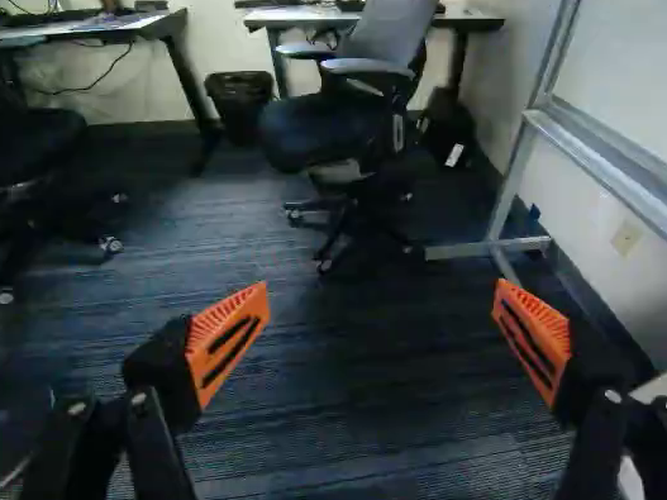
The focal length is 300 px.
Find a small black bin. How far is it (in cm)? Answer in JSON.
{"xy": [239, 104], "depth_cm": 179.1}
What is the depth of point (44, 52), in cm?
168.4
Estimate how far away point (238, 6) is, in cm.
156.5
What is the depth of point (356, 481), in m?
0.727
